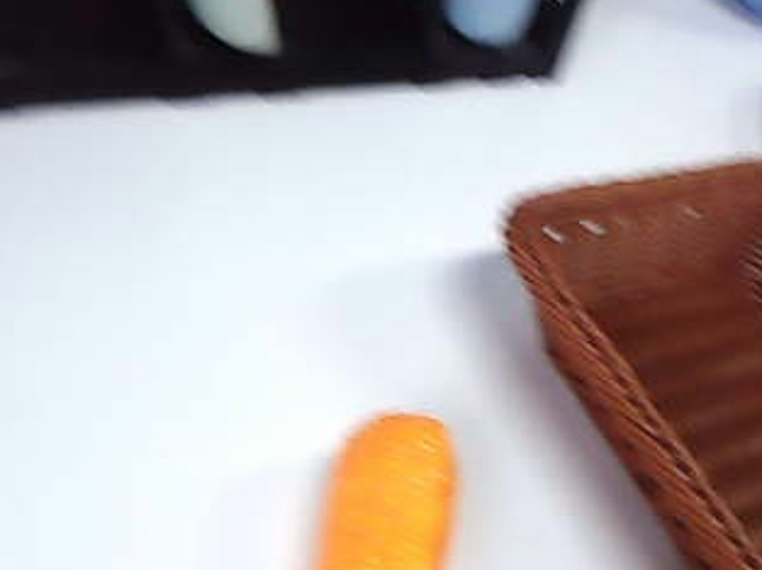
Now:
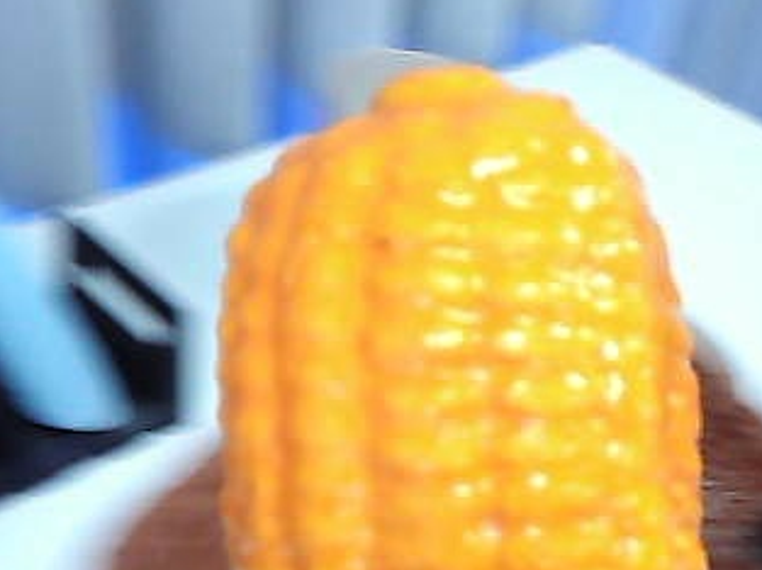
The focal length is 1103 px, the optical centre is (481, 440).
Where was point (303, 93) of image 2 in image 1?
out of view
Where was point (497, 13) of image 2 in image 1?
out of view
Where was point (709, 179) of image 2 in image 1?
out of view
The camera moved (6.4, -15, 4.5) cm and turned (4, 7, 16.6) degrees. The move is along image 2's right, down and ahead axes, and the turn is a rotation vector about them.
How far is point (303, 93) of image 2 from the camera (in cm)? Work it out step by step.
In image 1: out of view, so can't triangulate
Depth by eye ~ 89.3 cm
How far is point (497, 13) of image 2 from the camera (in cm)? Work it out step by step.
In image 1: out of view, so can't triangulate
Depth by eye ~ 94.4 cm
